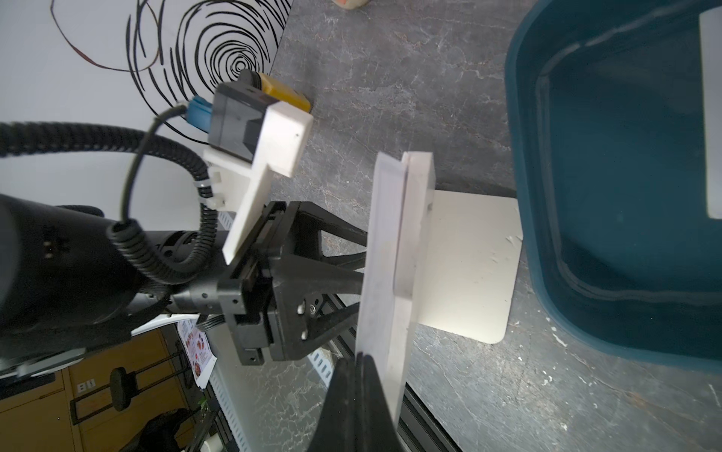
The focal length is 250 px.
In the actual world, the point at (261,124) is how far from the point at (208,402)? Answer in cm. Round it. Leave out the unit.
82
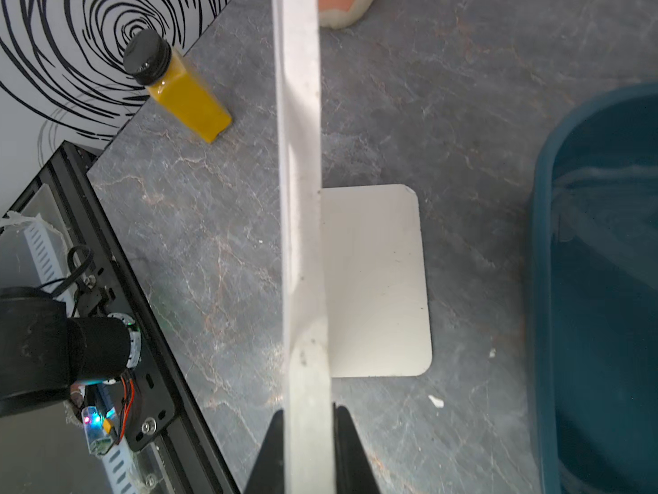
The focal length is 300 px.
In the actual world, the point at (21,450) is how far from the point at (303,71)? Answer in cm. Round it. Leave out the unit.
54
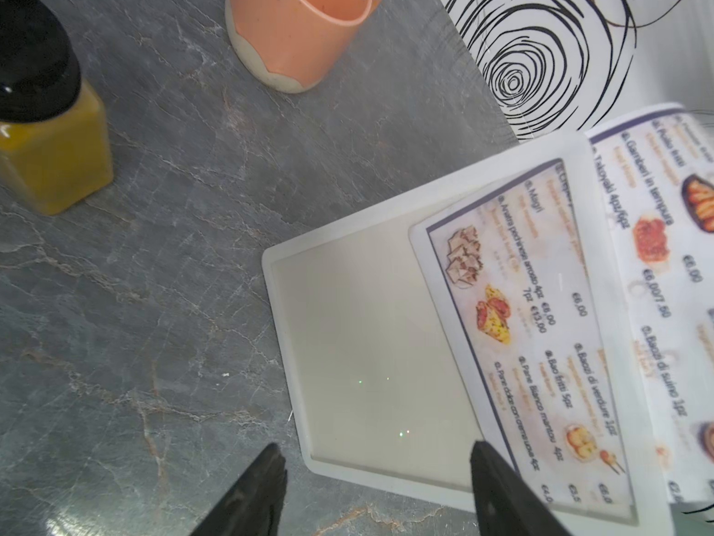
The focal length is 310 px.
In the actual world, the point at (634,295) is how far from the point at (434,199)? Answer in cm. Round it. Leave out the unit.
9
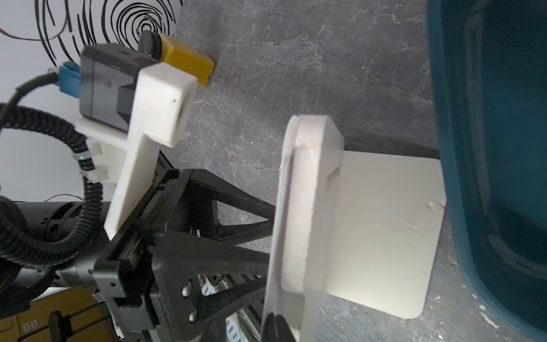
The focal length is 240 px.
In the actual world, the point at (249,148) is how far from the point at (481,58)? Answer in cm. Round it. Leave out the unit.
25
